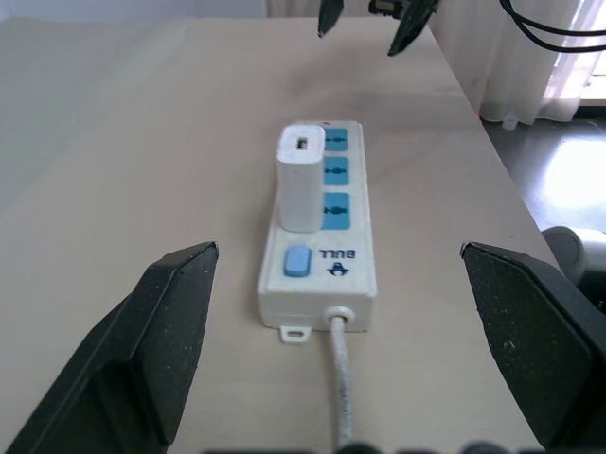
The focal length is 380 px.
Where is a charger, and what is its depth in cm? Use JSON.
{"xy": [298, 177], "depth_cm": 17.9}
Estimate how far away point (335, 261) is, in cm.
19.3
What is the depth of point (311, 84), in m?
0.44
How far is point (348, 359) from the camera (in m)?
0.19
